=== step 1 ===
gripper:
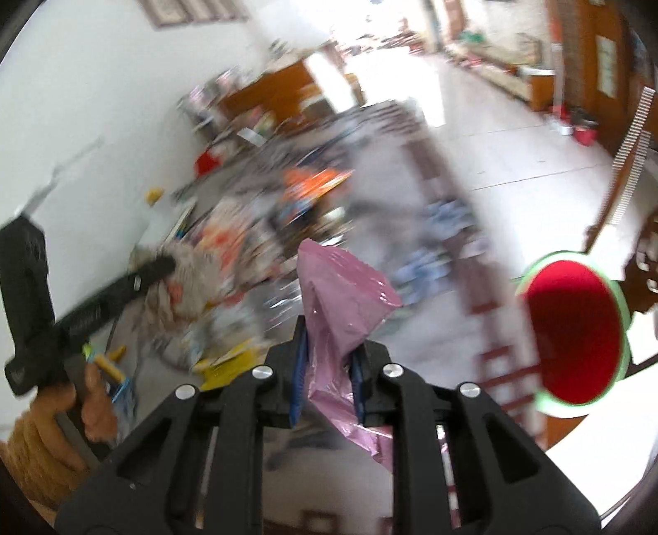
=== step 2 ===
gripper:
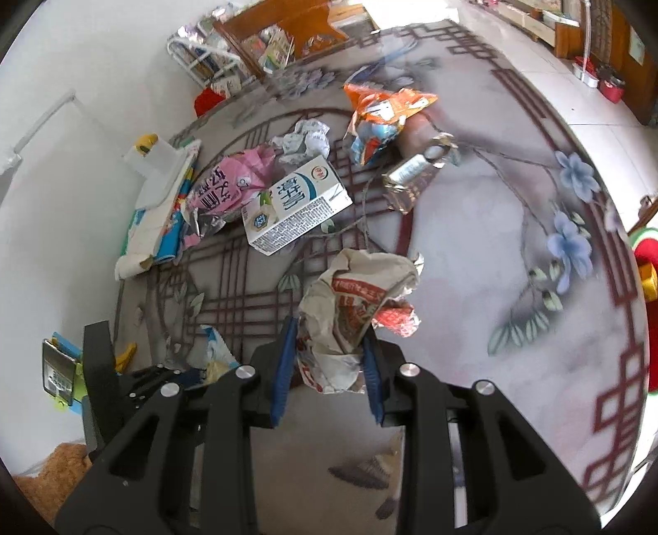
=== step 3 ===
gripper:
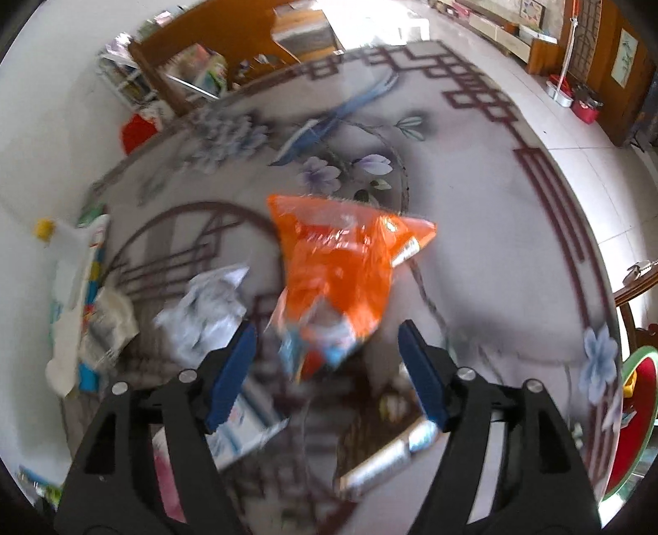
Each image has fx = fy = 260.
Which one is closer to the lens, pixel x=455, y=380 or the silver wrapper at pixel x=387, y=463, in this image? pixel x=455, y=380
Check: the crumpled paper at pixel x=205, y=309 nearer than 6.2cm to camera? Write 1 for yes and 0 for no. 0
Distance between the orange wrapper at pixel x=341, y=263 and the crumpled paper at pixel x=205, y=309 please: around 9.5cm
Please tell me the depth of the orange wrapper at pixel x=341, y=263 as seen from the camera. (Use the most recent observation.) around 13.4cm
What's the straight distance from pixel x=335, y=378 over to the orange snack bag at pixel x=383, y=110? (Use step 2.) around 23.2cm
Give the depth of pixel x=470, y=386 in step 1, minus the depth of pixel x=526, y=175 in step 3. -10.2cm
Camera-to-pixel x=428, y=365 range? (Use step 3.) around 8.2cm
